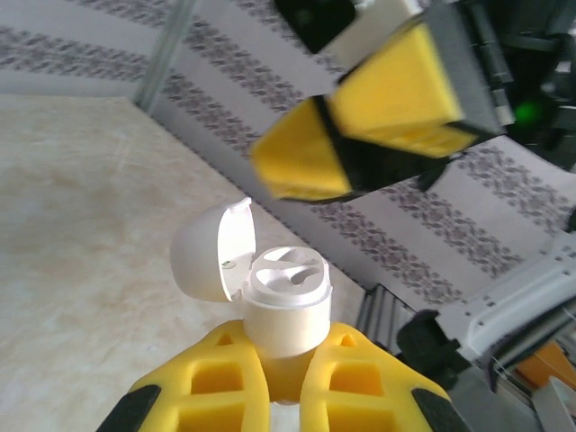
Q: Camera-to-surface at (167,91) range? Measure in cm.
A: 87.1
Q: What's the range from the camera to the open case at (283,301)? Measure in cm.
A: 7.5
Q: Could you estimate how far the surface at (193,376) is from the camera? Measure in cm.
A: 6.8
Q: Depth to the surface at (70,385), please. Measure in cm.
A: 31.2
